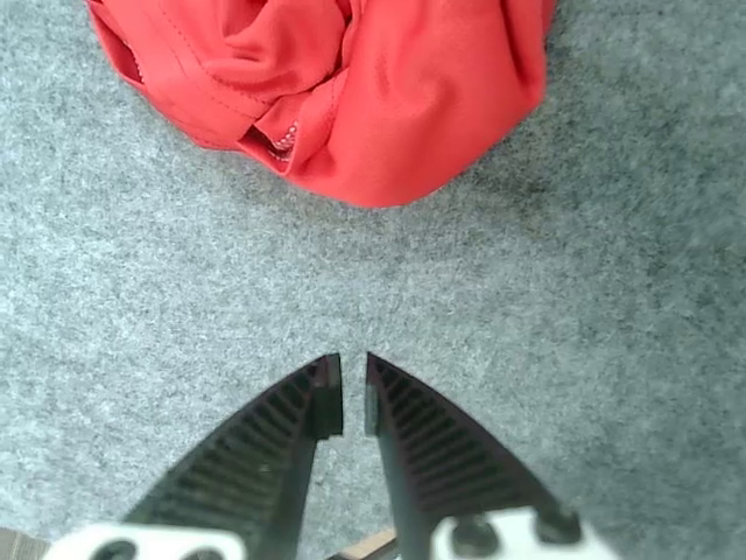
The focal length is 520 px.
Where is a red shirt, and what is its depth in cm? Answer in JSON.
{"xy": [351, 95], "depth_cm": 15.6}
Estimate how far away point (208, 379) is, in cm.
23.1
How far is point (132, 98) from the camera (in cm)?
20.2
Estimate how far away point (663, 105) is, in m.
0.195
